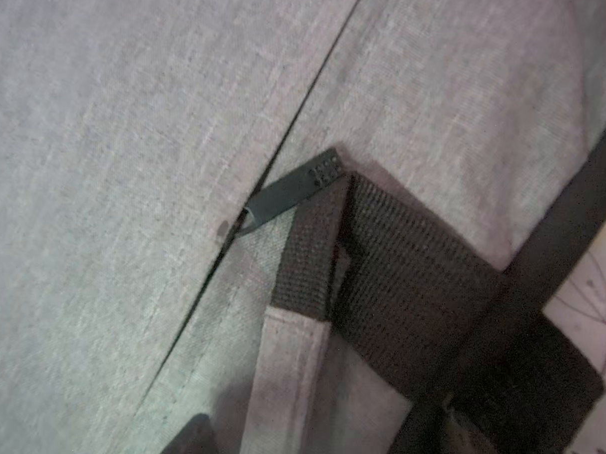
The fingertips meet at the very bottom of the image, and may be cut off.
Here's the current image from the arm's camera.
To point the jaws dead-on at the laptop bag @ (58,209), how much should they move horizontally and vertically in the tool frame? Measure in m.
left by 0.088m / up by 0.049m
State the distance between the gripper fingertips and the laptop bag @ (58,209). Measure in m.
~0.109m
